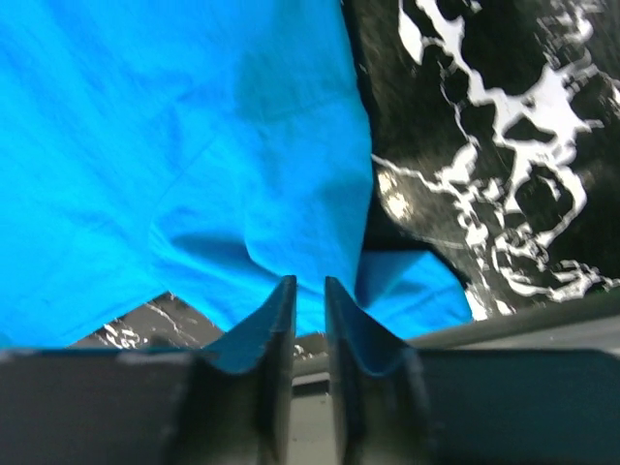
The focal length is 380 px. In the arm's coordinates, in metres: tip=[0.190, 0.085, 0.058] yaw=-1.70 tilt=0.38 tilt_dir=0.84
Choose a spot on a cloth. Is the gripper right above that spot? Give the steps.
Cloth: pixel (186, 139)
Spot straight below the gripper: (329, 242)
Gap right in the image ≈ -0.074 m
Gap up in the image ≈ 0.034 m
Image right, in the arm's axes = (cos(yaw), sin(yaw)) = (cos(-1.70), sin(-1.70)) = (-0.129, -0.992)
Image up, in the arm's axes = (-sin(yaw), cos(yaw)) = (0.992, -0.129)
Move = gap right × image right + gap up × image up = -0.074 × (-0.129, -0.992) + 0.034 × (0.992, -0.129) = (0.043, 0.069) m
Target = tip + move = (0.190, 0.085) + (0.043, 0.069) = (0.233, 0.154) m
Length of the move = √(0.043² + 0.069²) = 0.081 m
Lined up (within 0.02 m)? 0.081 ≥ 0.02, so no
